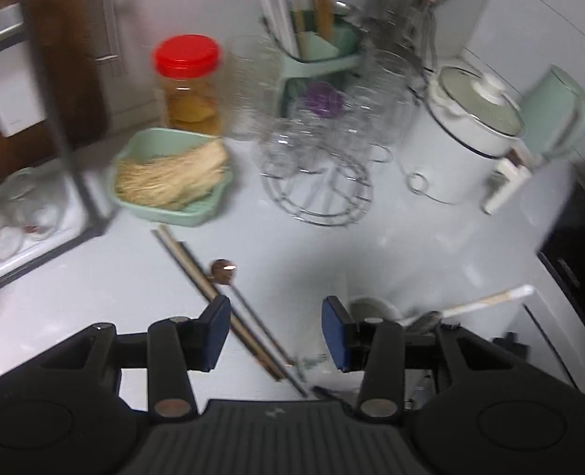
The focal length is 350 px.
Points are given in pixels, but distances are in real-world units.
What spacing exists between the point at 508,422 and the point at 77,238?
1.543 feet

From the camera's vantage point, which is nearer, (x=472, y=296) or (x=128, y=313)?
(x=128, y=313)

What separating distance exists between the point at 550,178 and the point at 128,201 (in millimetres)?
941

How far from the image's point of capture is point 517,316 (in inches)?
22.18

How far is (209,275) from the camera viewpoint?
41.7cm

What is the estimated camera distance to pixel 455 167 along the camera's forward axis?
1.630ft

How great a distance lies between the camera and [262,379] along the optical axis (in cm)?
36.8

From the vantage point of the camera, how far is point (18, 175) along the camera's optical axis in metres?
0.331

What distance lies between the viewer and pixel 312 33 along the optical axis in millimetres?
497

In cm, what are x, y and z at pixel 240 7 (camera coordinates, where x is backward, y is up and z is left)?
(-44.5, 34.5, 7.5)

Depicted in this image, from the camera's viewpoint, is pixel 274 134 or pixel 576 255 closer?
pixel 274 134

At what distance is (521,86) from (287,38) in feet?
2.855

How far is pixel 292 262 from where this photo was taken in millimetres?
455

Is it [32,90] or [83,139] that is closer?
[32,90]

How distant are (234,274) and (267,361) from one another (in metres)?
0.116

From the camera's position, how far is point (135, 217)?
44.0cm

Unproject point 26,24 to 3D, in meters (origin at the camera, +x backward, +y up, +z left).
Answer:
(-0.167, 0.156, 0.196)

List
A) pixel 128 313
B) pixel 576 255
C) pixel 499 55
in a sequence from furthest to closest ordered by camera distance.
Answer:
1. pixel 499 55
2. pixel 576 255
3. pixel 128 313

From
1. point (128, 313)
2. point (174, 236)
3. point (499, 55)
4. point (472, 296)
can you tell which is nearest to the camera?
point (128, 313)

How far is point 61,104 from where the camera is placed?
32.7 cm

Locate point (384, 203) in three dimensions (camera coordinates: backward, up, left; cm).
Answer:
(-54.4, 5.4, -14.5)

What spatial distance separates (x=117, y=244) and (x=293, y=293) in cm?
23.4

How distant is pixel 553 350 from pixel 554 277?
0.145 meters
